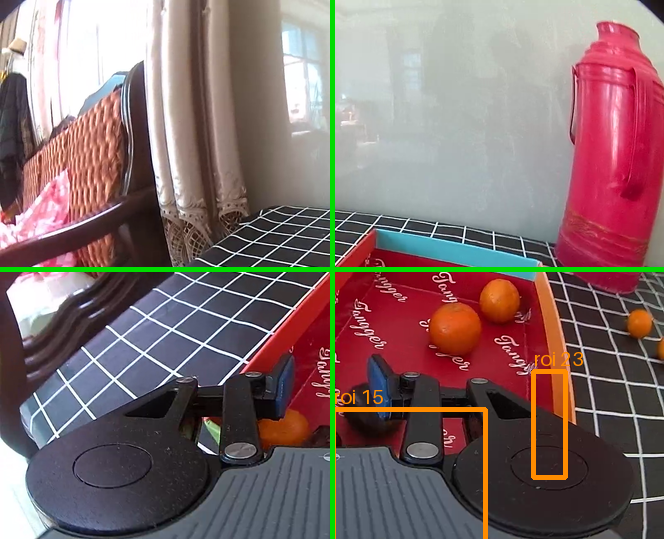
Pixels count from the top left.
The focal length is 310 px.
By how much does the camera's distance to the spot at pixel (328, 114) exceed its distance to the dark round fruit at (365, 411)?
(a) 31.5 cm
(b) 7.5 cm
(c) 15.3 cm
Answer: (a) 31.5 cm
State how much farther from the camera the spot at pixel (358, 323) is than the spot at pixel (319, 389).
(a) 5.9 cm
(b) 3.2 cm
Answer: (a) 5.9 cm
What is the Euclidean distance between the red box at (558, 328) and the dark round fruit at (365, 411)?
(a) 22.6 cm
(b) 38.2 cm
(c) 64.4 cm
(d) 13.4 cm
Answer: (d) 13.4 cm
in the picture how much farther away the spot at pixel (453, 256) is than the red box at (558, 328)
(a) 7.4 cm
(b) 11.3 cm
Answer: (b) 11.3 cm
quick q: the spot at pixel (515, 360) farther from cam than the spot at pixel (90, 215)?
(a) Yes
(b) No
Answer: (b) No
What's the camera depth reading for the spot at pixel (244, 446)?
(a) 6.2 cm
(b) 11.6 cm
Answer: (a) 6.2 cm
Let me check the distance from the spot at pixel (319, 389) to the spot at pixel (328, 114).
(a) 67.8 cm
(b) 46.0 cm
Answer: (b) 46.0 cm
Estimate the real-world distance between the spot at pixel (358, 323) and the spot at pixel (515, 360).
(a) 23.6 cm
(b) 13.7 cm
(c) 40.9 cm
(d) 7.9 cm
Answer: (b) 13.7 cm
